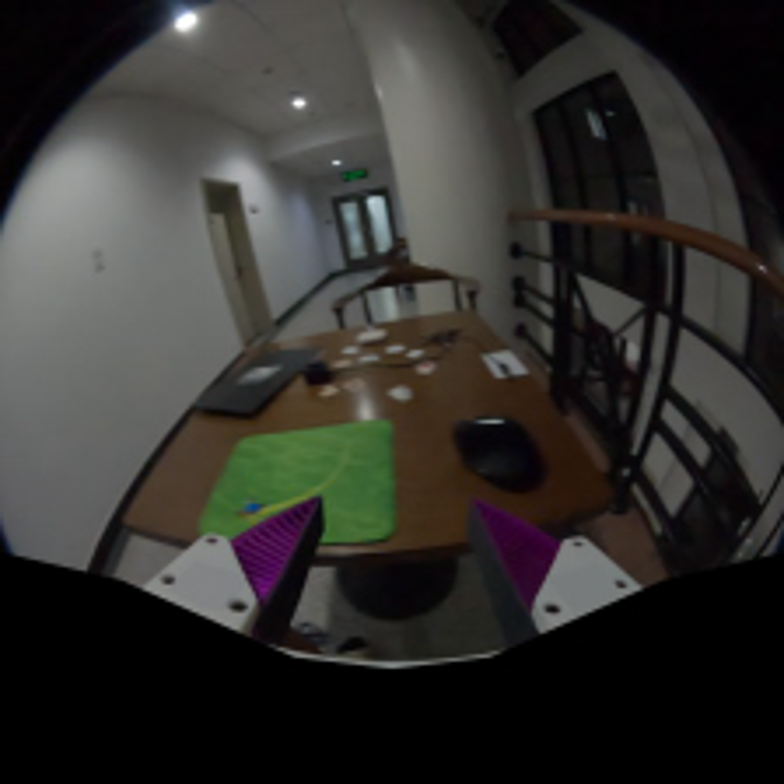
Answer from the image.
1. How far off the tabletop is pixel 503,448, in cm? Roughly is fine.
4
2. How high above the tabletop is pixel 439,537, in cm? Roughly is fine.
0
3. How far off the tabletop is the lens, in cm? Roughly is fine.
27
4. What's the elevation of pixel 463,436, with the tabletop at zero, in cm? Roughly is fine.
5
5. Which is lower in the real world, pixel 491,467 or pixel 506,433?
pixel 491,467
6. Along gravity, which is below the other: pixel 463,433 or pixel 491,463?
pixel 491,463
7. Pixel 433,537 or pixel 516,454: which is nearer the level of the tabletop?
pixel 433,537
